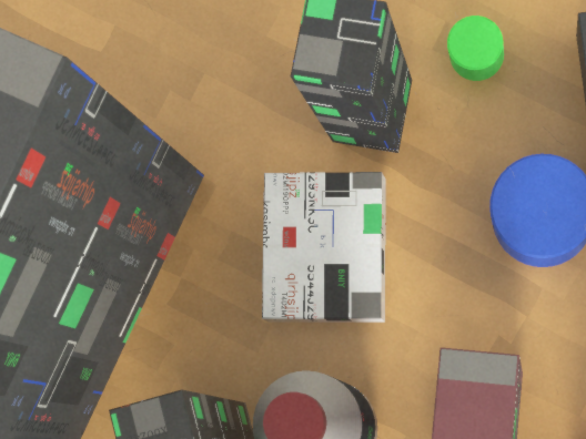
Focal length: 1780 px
point (333,142) depth: 104.7 cm
line length the cylinder at pixel (543,210) to point (276,191): 15.3 cm
point (342,237) distance to camera: 101.0 cm
measured depth of the cylinder at pixel (543,210): 97.7 cm
depth reading for point (357,346): 102.9 cm
estimated depth of point (276,191): 101.9 cm
spatial distance point (342,237) to point (177,88): 14.3 cm
